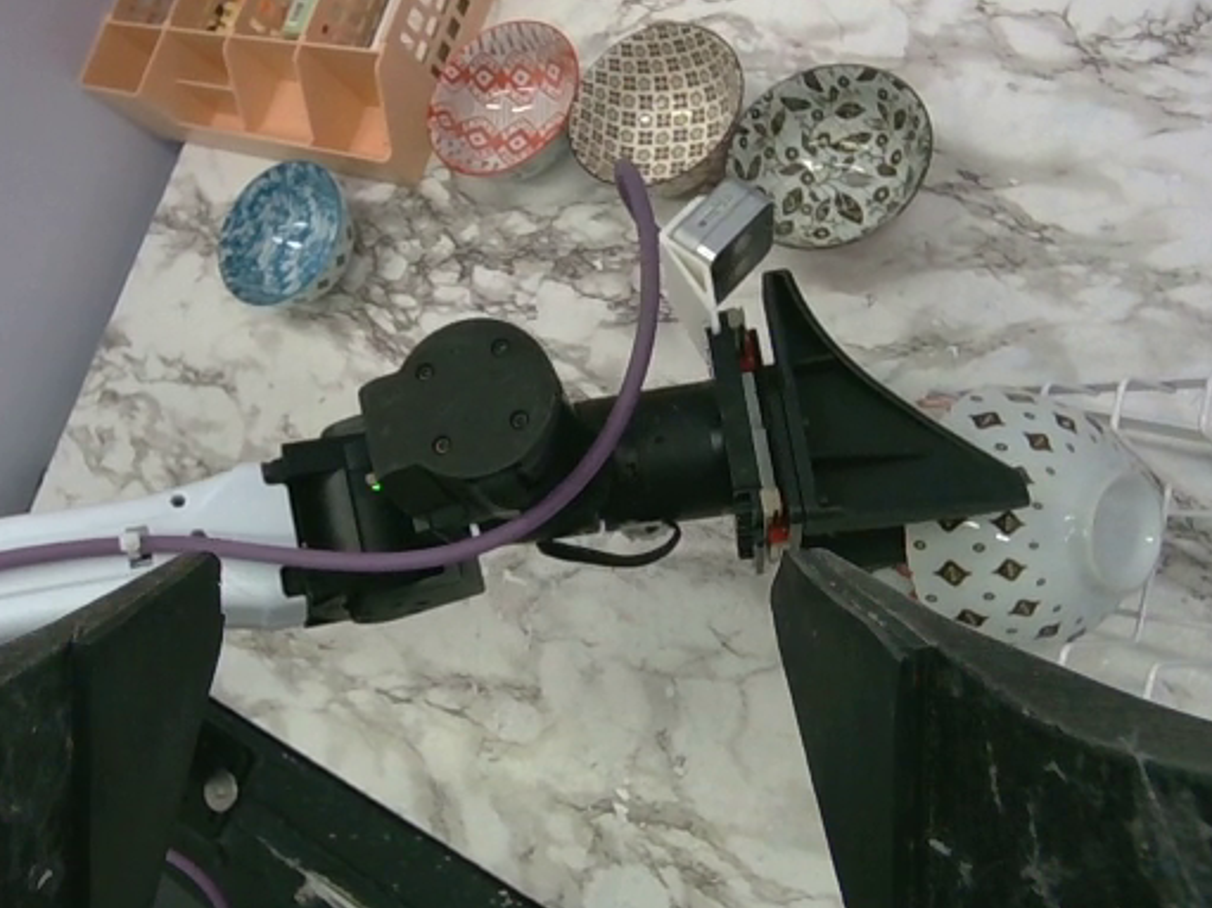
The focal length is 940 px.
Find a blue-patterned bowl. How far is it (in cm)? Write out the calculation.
Pixel: (285, 235)
Edges: (288, 164), (288, 302)
Span in pixels = 302 - 164 = 138 px
Real span ≈ 10.8 cm
Depth = focal length × real span / span in pixels = 940 × 10.8 / 138 = 73.6 cm
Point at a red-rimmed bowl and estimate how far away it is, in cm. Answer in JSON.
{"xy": [501, 100], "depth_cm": 69.1}
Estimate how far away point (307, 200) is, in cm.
74.4
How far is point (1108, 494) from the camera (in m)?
0.36
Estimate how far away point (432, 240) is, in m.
0.72
